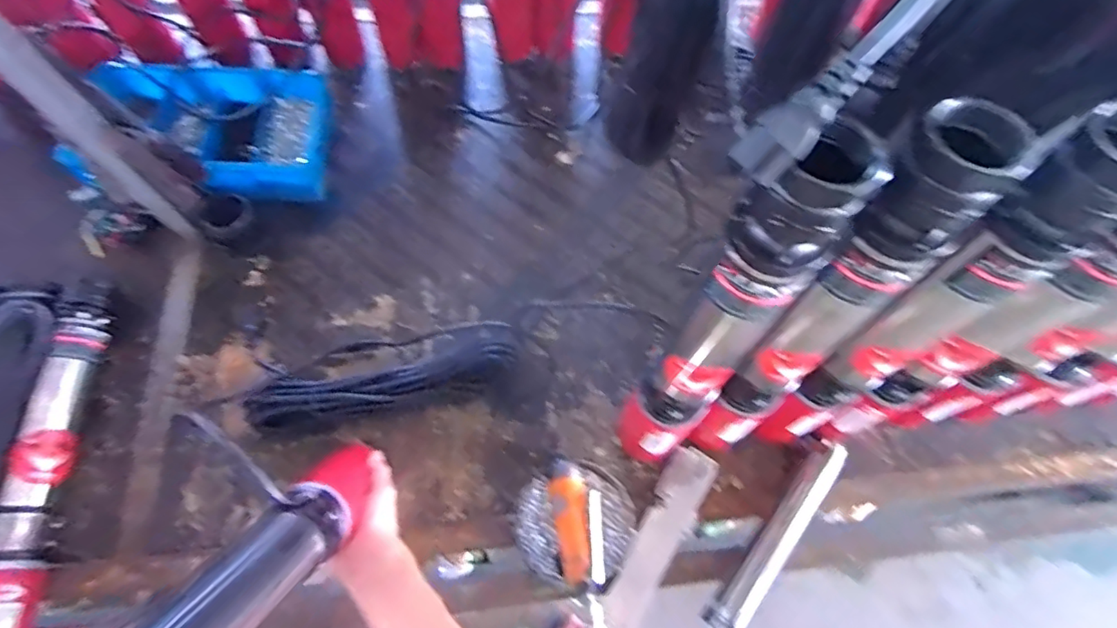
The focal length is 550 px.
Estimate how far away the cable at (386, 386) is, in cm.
73.7
